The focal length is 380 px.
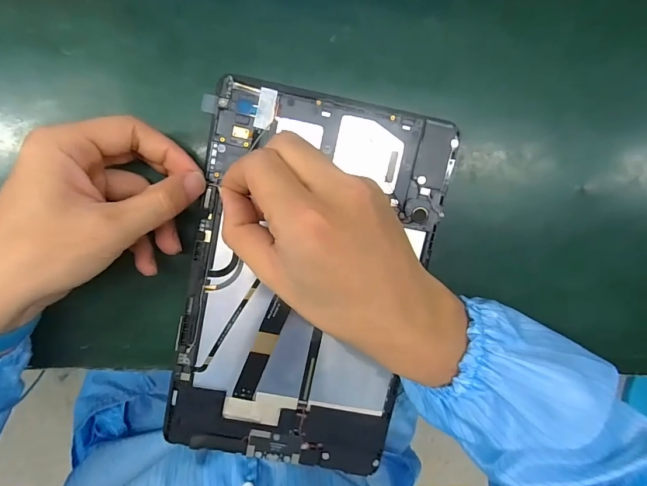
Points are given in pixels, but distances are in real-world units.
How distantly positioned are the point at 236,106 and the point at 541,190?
0.707ft

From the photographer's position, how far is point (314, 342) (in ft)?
0.829

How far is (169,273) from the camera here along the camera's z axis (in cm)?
27.0

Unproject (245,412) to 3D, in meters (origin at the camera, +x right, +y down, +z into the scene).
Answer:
(-0.053, 0.115, 0.253)

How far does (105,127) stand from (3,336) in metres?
0.128

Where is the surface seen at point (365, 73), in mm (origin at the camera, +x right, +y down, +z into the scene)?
(28, -114, 259)

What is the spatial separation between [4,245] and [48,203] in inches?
1.13

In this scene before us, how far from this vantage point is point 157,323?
27.5 centimetres

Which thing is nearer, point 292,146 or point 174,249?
point 292,146

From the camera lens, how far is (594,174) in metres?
0.285

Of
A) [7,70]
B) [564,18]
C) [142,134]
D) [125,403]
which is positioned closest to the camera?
[142,134]

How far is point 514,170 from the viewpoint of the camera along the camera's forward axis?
10.78 inches

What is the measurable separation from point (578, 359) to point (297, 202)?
0.199m

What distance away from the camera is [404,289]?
0.194 m

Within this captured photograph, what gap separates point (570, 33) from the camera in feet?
0.901

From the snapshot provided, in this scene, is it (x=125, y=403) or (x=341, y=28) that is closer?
(x=341, y=28)

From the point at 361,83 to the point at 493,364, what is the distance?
7.57 inches

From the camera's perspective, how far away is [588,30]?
27.6 centimetres

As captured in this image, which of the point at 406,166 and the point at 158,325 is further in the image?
the point at 158,325

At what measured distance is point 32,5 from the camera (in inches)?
9.18

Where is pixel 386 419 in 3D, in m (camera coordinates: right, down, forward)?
(0.043, 0.122, 0.264)

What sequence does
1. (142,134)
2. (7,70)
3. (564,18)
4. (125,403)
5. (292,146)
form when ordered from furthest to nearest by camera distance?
(125,403), (564,18), (7,70), (142,134), (292,146)

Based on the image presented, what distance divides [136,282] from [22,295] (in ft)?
0.310
